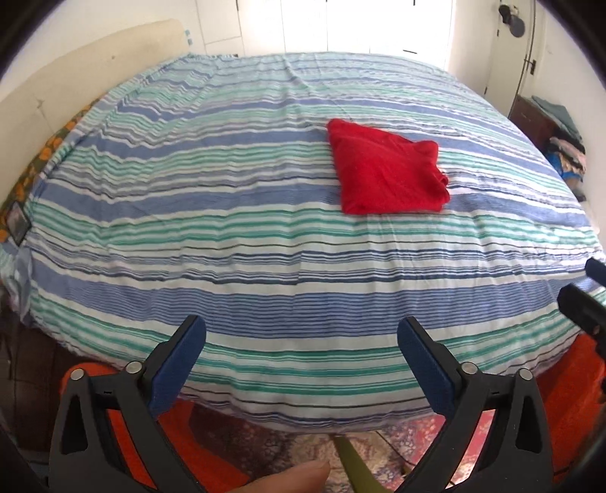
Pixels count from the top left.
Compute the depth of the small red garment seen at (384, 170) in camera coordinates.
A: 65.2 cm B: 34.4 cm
B: 34.4 cm
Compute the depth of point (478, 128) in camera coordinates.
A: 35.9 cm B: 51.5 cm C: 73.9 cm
B: 51.5 cm
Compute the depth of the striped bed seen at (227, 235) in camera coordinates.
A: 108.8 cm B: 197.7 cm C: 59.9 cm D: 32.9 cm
D: 32.9 cm
